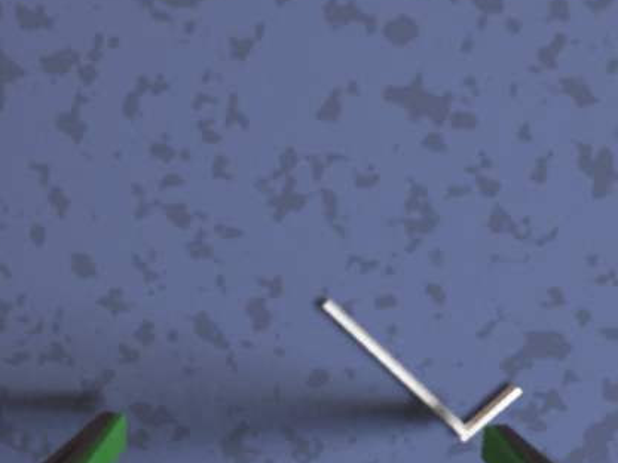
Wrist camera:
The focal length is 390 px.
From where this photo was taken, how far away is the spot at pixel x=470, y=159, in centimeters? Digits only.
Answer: 10.1
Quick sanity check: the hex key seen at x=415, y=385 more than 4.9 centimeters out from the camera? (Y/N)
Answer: Y
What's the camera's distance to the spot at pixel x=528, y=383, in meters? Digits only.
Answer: 0.110
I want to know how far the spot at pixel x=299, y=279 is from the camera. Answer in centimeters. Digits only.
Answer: 10.3
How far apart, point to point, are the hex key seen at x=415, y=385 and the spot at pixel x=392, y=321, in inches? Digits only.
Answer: 0.7
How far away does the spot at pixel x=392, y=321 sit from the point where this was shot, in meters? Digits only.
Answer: 0.106
